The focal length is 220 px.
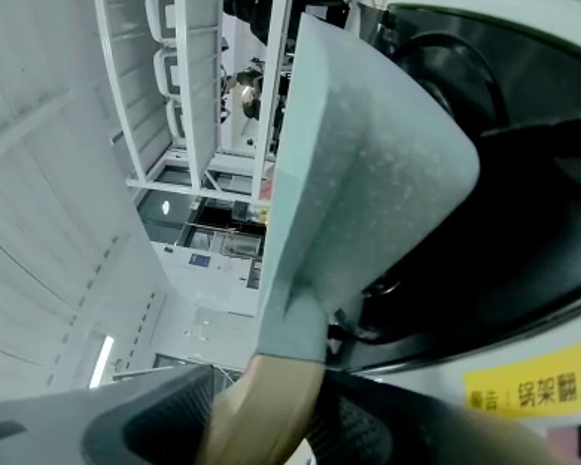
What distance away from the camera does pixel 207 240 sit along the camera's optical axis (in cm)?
538.9

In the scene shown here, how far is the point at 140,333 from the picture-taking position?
358.0cm

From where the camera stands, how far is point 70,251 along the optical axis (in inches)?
68.23

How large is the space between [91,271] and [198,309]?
252.0 centimetres

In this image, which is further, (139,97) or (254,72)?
(254,72)

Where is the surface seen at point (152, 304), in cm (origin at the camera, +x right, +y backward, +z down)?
(-280.9, -394.2, 143.7)

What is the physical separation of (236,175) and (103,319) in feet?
14.858

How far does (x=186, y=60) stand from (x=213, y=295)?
14.354 ft

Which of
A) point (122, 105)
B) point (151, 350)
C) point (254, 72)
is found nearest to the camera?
point (122, 105)

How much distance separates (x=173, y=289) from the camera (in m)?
4.403

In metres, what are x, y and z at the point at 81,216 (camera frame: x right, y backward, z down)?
(-2.222, -1.850, -0.242)

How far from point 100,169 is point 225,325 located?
3540 millimetres

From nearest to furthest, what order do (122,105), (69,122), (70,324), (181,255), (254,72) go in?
1. (122,105)
2. (69,122)
3. (70,324)
4. (254,72)
5. (181,255)

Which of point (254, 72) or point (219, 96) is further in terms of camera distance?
point (254, 72)

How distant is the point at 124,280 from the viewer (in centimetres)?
287.6

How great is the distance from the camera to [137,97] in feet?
3.753

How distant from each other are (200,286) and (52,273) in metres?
3.190

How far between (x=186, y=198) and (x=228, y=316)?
3.500 m

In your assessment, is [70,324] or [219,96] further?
[70,324]

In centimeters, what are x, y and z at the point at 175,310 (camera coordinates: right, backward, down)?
(-241.7, -417.0, 161.7)

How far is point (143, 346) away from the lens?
3.501m

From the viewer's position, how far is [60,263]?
5.214 ft

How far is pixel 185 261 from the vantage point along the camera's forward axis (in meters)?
4.817
